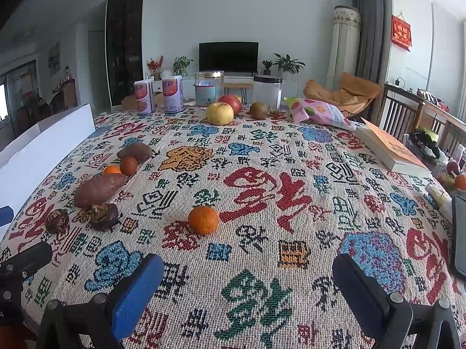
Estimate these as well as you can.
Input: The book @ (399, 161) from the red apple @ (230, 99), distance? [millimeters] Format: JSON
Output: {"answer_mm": 438}
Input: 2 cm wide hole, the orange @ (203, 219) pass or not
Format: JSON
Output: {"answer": false}
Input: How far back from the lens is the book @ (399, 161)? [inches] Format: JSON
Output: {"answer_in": 12.8}
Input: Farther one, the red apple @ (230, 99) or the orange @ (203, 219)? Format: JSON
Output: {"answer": "red apple"}
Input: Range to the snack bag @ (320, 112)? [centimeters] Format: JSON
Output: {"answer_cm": 48.8}
